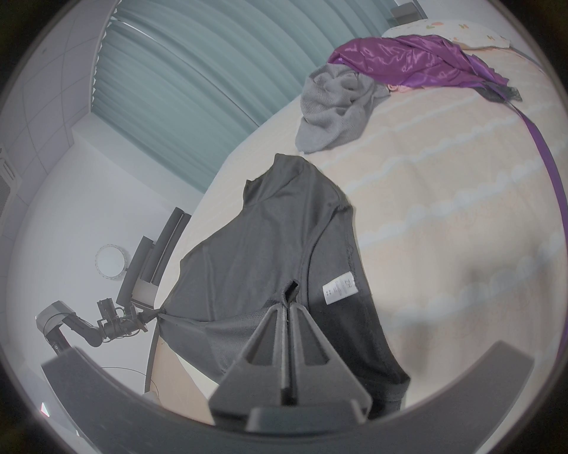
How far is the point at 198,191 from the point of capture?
8.408 feet

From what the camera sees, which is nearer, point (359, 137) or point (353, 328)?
point (353, 328)

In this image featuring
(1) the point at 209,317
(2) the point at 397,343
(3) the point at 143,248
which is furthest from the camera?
(3) the point at 143,248

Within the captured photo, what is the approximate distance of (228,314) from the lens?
0.215 meters

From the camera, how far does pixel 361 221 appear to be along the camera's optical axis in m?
0.154

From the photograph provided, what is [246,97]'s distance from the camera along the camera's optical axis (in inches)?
46.60

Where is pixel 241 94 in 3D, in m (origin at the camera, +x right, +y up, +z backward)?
(-0.402, 1.277, -1.157)

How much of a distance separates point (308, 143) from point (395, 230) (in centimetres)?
24.2

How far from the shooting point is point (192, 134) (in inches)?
63.19

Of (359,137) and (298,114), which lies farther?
(298,114)

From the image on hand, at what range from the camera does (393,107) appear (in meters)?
0.196

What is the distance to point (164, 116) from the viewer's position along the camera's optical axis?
4.499 feet

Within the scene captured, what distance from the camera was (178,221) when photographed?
208.1 centimetres

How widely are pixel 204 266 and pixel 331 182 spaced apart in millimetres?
361

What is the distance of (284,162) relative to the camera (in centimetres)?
31.7

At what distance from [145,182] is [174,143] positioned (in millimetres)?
732

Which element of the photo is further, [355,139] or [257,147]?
[257,147]

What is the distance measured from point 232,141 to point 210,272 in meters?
1.782

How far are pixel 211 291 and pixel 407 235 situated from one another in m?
0.337

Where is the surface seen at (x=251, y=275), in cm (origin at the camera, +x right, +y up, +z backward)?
(-4.9, -7.5, -22.7)

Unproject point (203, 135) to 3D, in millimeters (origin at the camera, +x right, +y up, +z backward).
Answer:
(-1007, 1155, -1609)

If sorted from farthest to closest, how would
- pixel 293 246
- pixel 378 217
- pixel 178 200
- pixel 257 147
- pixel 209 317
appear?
pixel 178 200 > pixel 257 147 > pixel 209 317 > pixel 293 246 > pixel 378 217

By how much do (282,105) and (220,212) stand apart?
1.311 m
